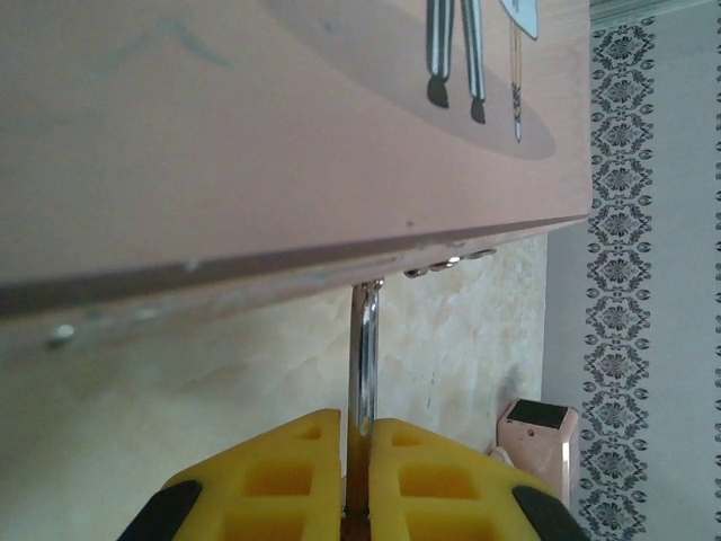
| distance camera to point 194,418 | 125 mm |
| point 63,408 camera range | 97 mm |
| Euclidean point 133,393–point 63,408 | 16 mm |
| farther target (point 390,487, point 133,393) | point 133,393 |
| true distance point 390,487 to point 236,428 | 87 mm |
